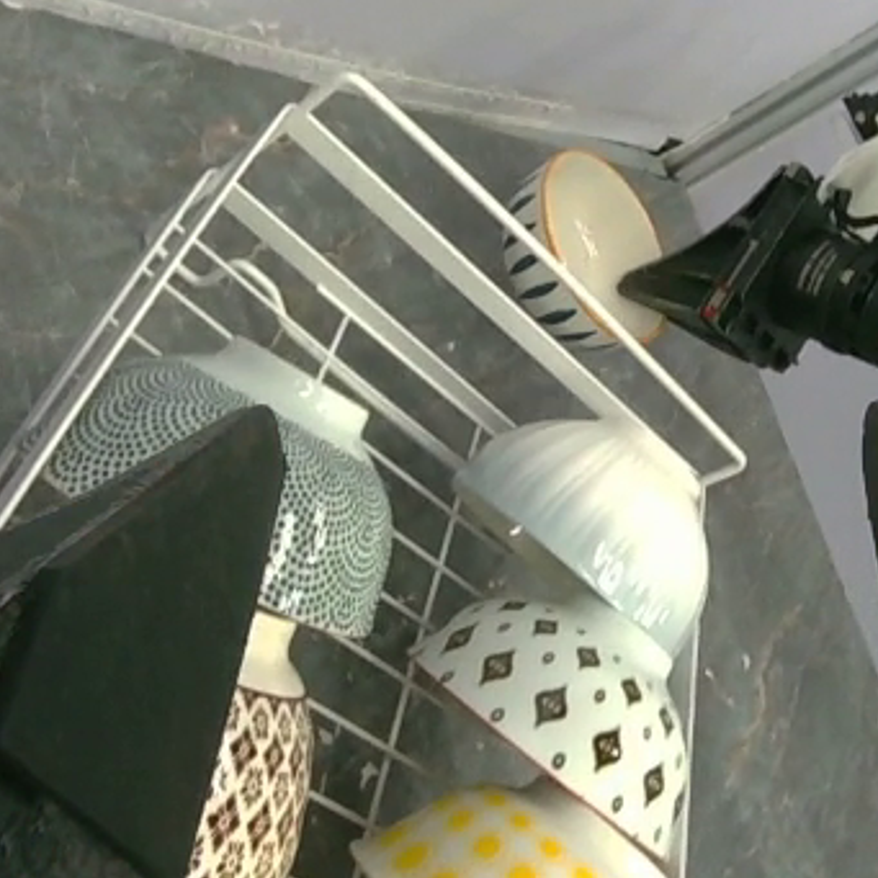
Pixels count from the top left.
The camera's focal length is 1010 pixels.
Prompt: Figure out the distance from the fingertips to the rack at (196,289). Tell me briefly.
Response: 13.3 inches from the fingertips.

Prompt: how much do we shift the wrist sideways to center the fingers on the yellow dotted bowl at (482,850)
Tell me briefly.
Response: Close to 1.0 inches to the left.

